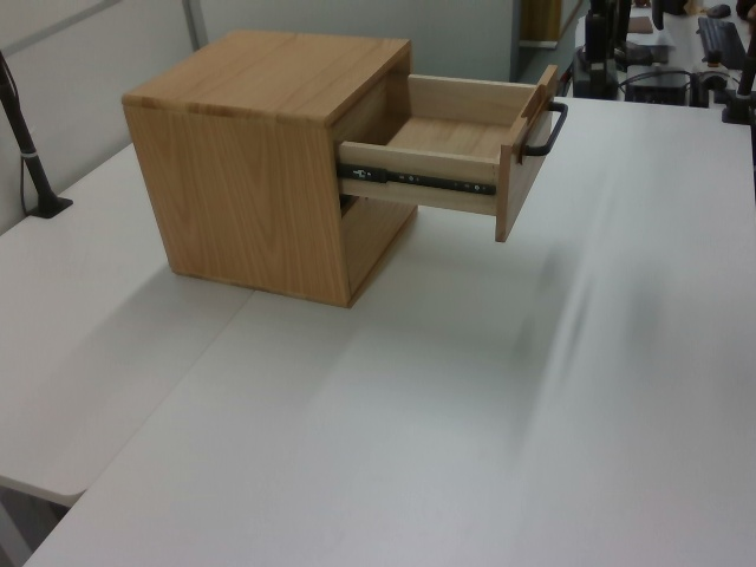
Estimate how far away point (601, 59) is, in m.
0.966
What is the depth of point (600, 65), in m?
0.989
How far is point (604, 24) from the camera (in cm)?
94.1
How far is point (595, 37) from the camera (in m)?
0.954
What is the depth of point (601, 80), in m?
1.002
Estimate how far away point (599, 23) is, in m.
0.943
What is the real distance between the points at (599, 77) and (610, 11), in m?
0.087
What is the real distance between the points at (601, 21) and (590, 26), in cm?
1.6
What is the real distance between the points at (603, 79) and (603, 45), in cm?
6.3
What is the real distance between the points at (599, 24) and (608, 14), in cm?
4.9
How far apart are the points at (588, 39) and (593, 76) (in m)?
0.060
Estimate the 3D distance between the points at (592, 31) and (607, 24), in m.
0.044
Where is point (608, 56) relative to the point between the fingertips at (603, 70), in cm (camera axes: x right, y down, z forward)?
1.7, -2.9, 2.7
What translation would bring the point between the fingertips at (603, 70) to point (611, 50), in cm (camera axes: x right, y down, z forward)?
1.8, -3.6, 2.0
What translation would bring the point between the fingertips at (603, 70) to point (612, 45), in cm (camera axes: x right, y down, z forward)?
1.9, -4.1, 1.5
